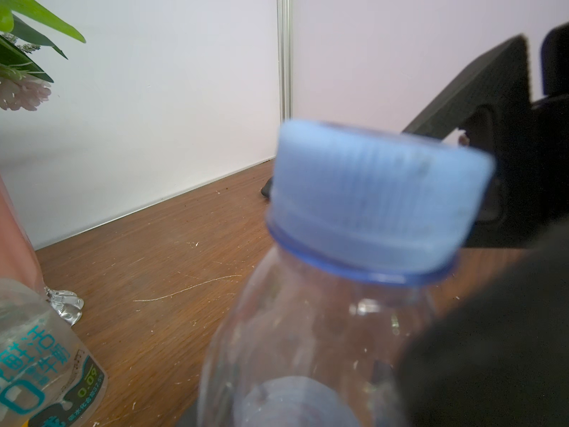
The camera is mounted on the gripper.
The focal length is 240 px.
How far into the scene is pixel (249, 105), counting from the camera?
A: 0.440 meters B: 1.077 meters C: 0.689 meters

C: 0.689 meters

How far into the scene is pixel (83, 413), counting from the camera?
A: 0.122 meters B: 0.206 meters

B: 0.206 meters

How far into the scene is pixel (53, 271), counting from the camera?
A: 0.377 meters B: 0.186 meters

A: 0.377 meters

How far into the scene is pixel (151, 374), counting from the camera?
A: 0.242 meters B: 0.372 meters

A: 0.242 meters

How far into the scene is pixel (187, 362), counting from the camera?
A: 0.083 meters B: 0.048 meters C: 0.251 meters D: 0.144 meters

C: 0.251 meters

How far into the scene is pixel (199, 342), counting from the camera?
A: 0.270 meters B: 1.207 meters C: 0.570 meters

A: 0.270 meters

